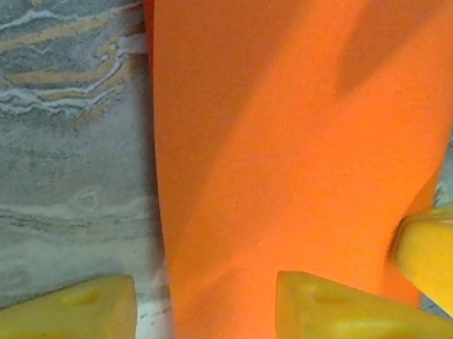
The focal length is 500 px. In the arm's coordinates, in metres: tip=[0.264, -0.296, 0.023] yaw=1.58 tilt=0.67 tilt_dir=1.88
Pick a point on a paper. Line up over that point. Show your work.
Paper: pixel (317, 34)
Going straight down, the gripper lands at: (181, 282)
Gap right in the picture ≈ 0.031 m
Gap up in the picture ≈ 0.047 m
Picture right, in the arm's axes = (cos(yaw), sin(yaw)) = (cos(1.58), sin(1.58)) = (-0.009, 1.000)
Picture up, in the arm's axes = (-sin(yaw), cos(yaw)) = (-1.000, -0.009)
Move = gap right × picture right + gap up × picture up = 0.031 × (-0.009, 1.000) + 0.047 × (-1.000, -0.009) = (-0.047, 0.031) m
Target = tip + move = (0.264, -0.296) + (-0.047, 0.031) = (0.217, -0.265) m
Distance to move = √((-0.047)² + 0.031²) = 0.056 m
Lined up already (within 0.02 m)? 0.056 ≥ 0.02, so no
